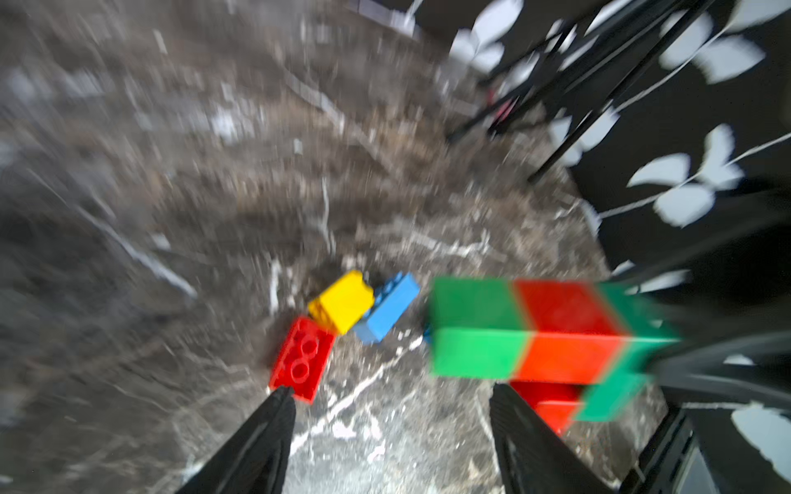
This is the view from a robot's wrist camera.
### Which wording, closer to or farther from, turns 'the small red studded plastic brick at (303,357) is ___ the lens than the green brick at (482,335)' into an incorrect statement?
closer to

### Suppose both were swapped for identical balls at the same spots. Which ball would appear tinier, the green brick at (482,335) or the blue brick at (399,290)?
the blue brick

### Would pushing the small red studded plastic brick at (303,357) toward the gripper mean moving it leftward in the camera's view?
no

### Quick one: tapping the green brick at (482,335) to move it nearer the small red studded plastic brick at (303,357). right or left side, as seen in the image?
right

